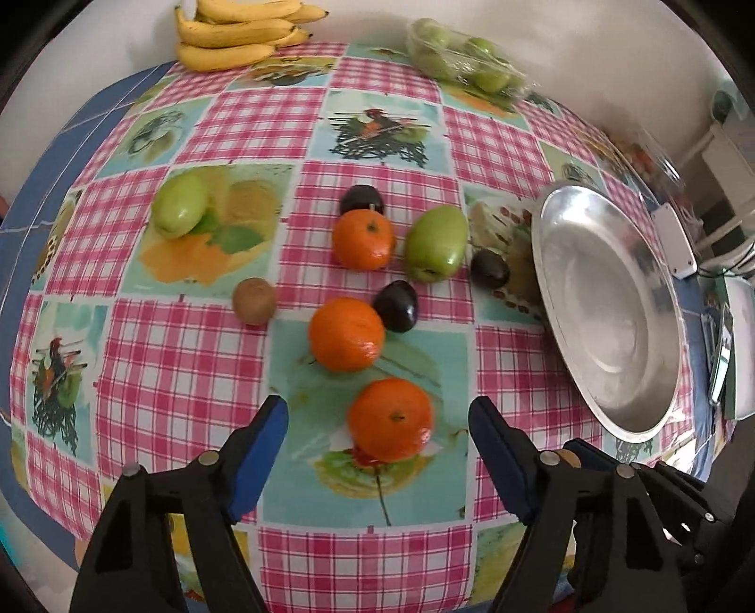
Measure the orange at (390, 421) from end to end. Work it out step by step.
Physical size ≈ 3.9 cm
Edges: (367, 455), (416, 385)
Size in the image = √((416 - 367)² + (455 - 385)²) = 85 px
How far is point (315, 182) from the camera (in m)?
0.19
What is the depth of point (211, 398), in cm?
13.5
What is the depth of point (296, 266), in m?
0.17
